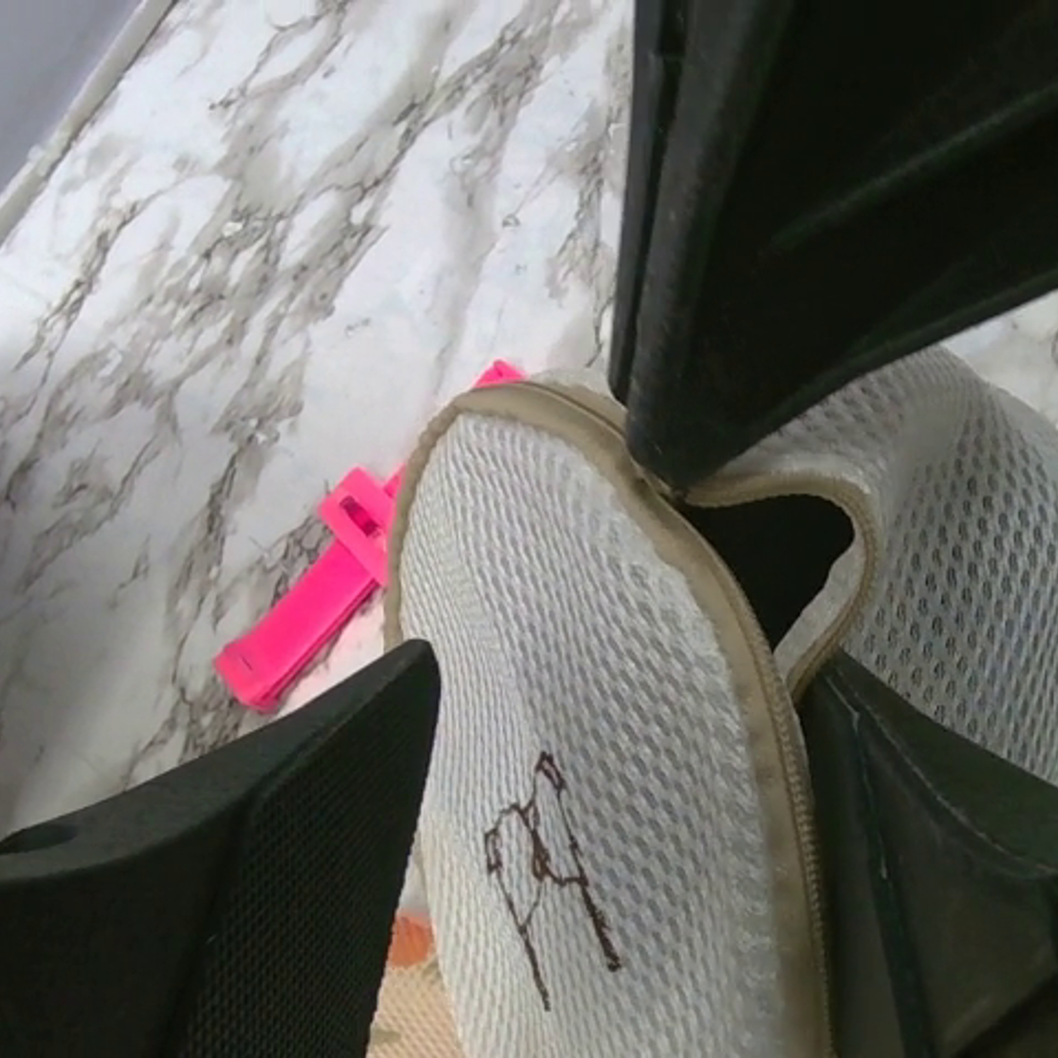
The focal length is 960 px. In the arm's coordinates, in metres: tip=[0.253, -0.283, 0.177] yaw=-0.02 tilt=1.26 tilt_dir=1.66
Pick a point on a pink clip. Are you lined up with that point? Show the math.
Pink clip: at (261, 662)
Spot straight below the gripper: (609, 660)
Gap right in the picture ≈ -0.194 m
Gap up in the picture ≈ 0.048 m
Picture right, in the arm's axes = (cos(yaw), sin(yaw)) = (cos(-0.02), sin(-0.02)) = (1.000, -0.020)
Picture up, in the arm's axes = (-sin(yaw), cos(yaw)) = (0.020, 1.000)
Move = gap right × picture right + gap up × picture up = -0.194 × (1.000, -0.020) + 0.048 × (0.020, 1.000) = (-0.193, 0.052) m
Goal = tip + move = (0.253, -0.283) + (-0.193, 0.052) = (0.060, -0.231) m
Length of the move = √((-0.193)² + 0.052²) = 0.200 m
Lined up (within 0.02 m)? 0.200 ≥ 0.02, so no
